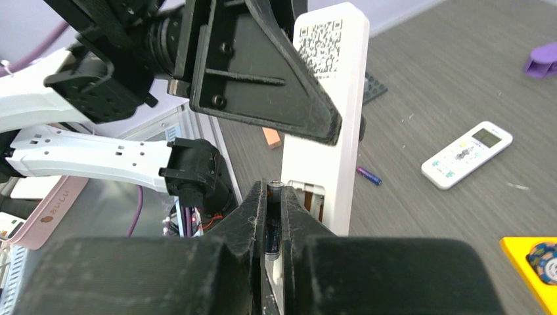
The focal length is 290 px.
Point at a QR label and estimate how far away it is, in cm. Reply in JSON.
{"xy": [320, 35], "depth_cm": 14.1}
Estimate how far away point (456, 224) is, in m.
0.385
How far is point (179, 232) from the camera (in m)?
0.502
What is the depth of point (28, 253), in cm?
57.8
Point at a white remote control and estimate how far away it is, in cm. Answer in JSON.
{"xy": [486, 140], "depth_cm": 41.5}
